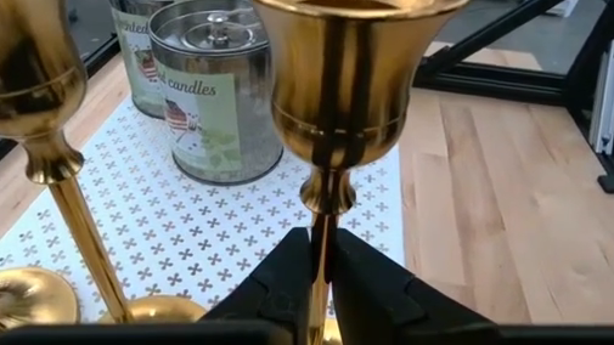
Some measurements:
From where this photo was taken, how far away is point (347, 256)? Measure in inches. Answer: ~3.4 in
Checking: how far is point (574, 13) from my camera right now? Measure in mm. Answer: ~3357 mm
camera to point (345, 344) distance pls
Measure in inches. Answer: ~3.4 in
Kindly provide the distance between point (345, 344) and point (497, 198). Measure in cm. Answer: ~42.5 cm
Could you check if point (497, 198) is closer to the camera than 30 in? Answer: yes
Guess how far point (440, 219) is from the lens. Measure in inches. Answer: ~16.9 in
